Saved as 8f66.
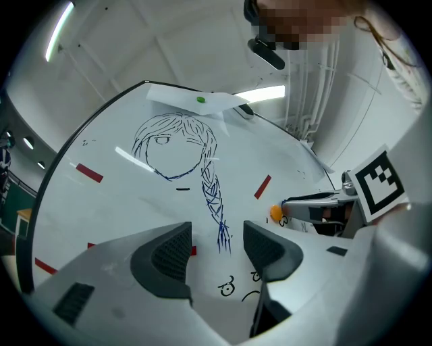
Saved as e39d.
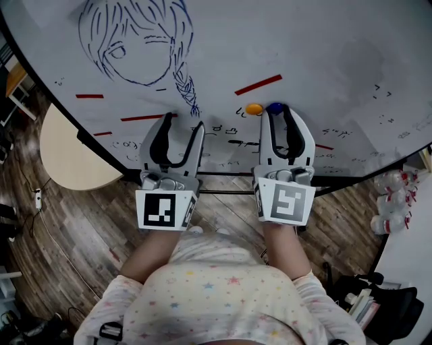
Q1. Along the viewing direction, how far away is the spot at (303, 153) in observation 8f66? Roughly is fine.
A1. around 18 in

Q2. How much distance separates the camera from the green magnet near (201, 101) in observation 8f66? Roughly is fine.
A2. around 12 in

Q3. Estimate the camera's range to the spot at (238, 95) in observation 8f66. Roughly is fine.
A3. around 50 in

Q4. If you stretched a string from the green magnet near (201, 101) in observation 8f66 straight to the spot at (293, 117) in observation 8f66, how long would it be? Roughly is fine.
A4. around 120 in

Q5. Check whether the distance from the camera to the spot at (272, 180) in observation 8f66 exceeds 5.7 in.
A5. yes

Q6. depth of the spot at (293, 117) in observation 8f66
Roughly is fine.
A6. around 85 in

